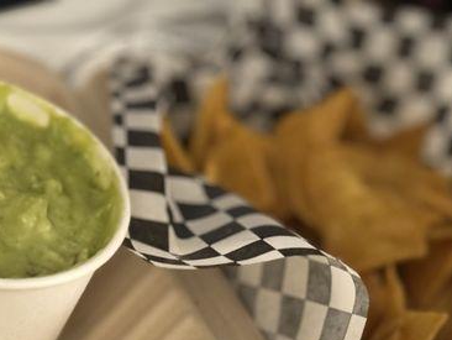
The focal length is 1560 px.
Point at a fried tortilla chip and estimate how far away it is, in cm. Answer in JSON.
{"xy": [358, 214], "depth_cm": 54.1}
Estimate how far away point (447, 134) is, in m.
0.602
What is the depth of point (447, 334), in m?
0.508
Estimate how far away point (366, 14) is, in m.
0.601
